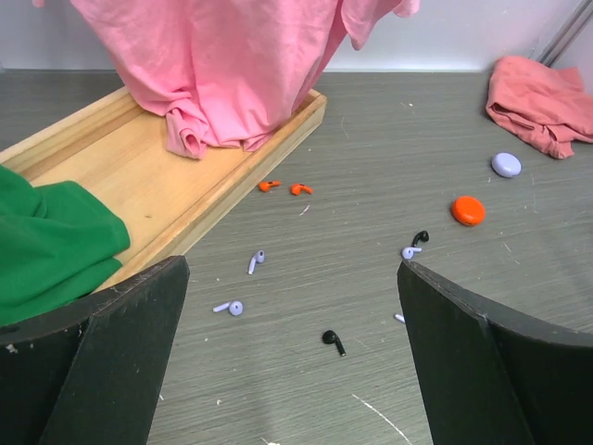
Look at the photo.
> For the spot at (274, 65) and the grey desk near (371, 120), which is farther from the camera?
grey desk near (371, 120)
> In this picture, how far from the camera is the orange case near (468, 210) in centimetres?
54.6
> Depth-wise, which is further back, the lilac case near (505, 165) or the spot at (184, 45)?
lilac case near (505, 165)
> In this picture, how far from the camera is the wooden tray near (139, 176) in centimetres?
49.7
> depth of the spot at (393, 336)
Answer in centimetres.
43.4
> For the spot at (317, 249) and the spot at (128, 263), which is farther from the camera?
spot at (317, 249)
> What's the straight distance from the orange case near (468, 210) over to the lilac case near (505, 165) in centimetres?
15.0
> Does the camera see the spot at (267, 29) at a greater distance than the spot at (27, 243)?
yes
